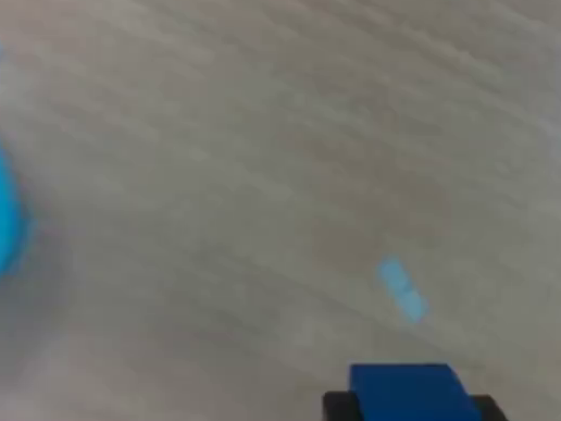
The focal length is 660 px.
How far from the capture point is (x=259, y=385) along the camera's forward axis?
22.8 cm

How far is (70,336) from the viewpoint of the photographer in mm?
223

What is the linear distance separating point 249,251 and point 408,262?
0.169 ft

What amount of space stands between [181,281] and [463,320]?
0.094 m

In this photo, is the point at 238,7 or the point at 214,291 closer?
the point at 238,7

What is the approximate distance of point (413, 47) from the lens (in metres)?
0.197

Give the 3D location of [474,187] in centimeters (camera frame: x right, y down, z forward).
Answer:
(6.1, -0.7, 20.9)

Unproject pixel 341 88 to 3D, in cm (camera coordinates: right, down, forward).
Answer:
(1.9, -3.7, 20.0)

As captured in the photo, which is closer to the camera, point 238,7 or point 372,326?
point 238,7

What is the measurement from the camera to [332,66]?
0.650ft

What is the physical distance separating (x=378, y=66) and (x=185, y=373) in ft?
0.392

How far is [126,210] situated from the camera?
8.27 inches

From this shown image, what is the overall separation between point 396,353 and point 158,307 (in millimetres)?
81

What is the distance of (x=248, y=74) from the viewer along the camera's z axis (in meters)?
0.199

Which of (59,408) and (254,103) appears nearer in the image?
(254,103)

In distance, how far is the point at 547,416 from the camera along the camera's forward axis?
231 millimetres

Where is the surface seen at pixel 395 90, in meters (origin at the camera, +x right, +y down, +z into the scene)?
(0.035, -0.036, 0.200)

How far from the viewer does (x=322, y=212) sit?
21.1 centimetres

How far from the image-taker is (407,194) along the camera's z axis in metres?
0.209

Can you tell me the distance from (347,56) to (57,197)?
100 millimetres

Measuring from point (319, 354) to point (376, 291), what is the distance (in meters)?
0.029
